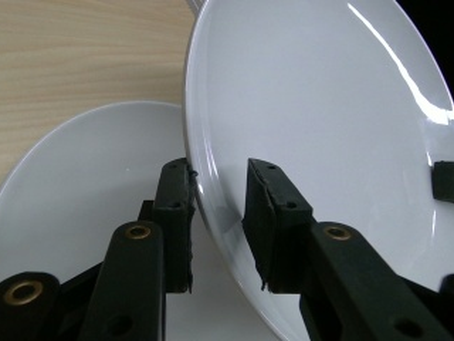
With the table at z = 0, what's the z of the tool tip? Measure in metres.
0.085 m
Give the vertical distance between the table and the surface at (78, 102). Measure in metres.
0.000 m
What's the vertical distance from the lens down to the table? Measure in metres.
0.168 m
